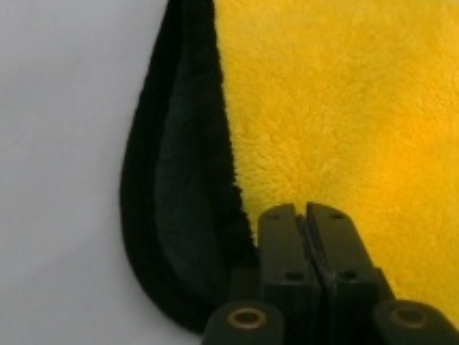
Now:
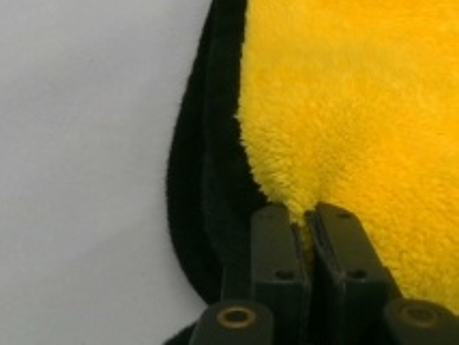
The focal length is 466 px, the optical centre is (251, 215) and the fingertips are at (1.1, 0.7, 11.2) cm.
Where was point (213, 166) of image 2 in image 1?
[167, 176]
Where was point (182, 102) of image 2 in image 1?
[134, 116]
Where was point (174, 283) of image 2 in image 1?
[129, 293]
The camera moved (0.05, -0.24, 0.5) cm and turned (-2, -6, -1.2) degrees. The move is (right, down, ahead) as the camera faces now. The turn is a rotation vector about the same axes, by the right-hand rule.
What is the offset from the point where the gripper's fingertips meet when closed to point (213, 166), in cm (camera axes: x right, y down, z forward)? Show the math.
Same point in image 1: (167, 176)
Lens distortion: small
With the camera's turn undone = (167, 176) rotated by (2, 6, 1.2) degrees = (217, 159)
Shift in y = 159 - 166 = -7 px, too small to triangulate
Depth ~ 11.2 cm
Right of the camera = (x - centre x) * depth / focal length = (213 - 251) * 11.2 / 466 = -0.9 cm
Down from the camera = (y - centre y) * depth / focal length = (166 - 215) * 11.2 / 466 = -1.2 cm
Offset = (right, down, depth) - fingertips = (-0.9, -1.2, 11.2) - (1.1, 0.7, 11.2) = (-2.0, -1.9, 0.0) cm
Would the fingertips close on that exact spot? maybe
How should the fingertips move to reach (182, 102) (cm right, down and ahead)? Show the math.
Same point in image 1: (134, 116)
Lens distortion: small
With the camera's turn undone = (134, 116) rotated by (2, 6, 1.2) degrees = (186, 99)
Shift in x = 186 - 182 = 4 px, too small to triangulate
Depth ~ 15.1 cm
Right of the camera = (x - centre x) * depth / focal length = (182 - 251) * 15.1 / 466 = -2.2 cm
Down from the camera = (y - centre y) * depth / focal length = (102 - 215) * 15.1 / 466 = -3.7 cm
Offset = (right, down, depth) - fingertips = (-2.2, -3.7, 15.1) - (1.1, 0.7, 11.2) = (-3.3, -4.4, 3.9) cm
Would the fingertips close on that exact spot? no
